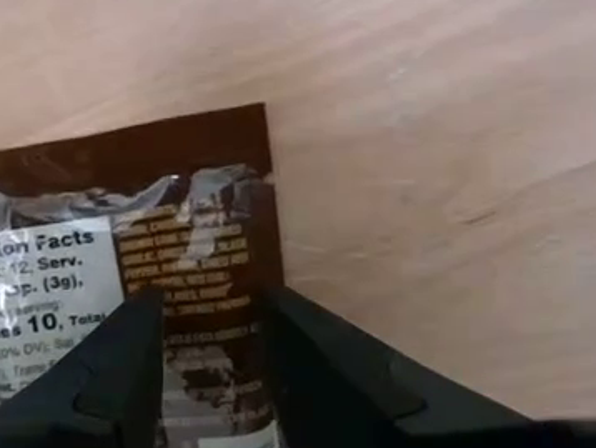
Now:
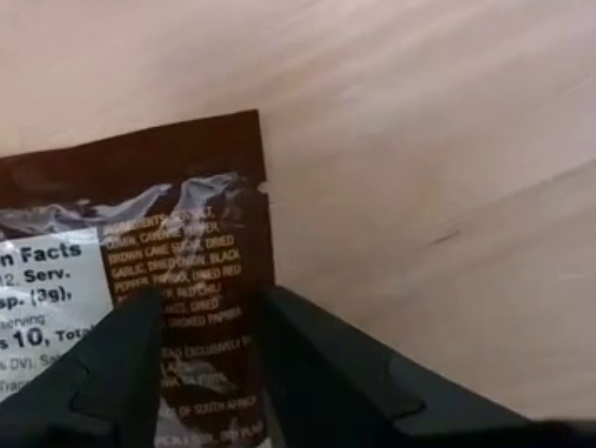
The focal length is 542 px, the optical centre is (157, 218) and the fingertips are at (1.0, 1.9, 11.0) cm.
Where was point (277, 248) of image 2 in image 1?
[285, 232]
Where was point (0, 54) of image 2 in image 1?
[37, 29]
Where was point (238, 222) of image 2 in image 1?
[246, 212]
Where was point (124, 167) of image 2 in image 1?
[135, 157]
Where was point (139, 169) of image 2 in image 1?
[150, 158]
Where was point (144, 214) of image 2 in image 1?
[155, 203]
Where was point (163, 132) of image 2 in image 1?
[174, 124]
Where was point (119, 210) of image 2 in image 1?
[130, 199]
